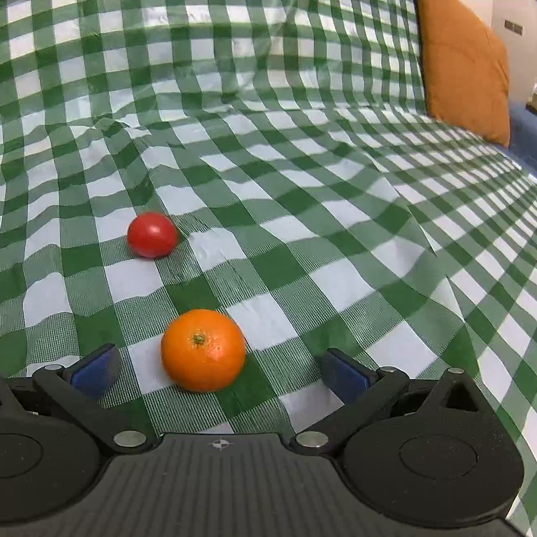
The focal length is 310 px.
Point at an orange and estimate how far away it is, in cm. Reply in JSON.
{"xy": [203, 350], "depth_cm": 12.2}
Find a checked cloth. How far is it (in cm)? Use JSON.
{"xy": [307, 165], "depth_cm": 27.9}
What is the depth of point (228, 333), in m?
0.13
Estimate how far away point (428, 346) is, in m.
0.14
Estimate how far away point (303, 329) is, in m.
0.15
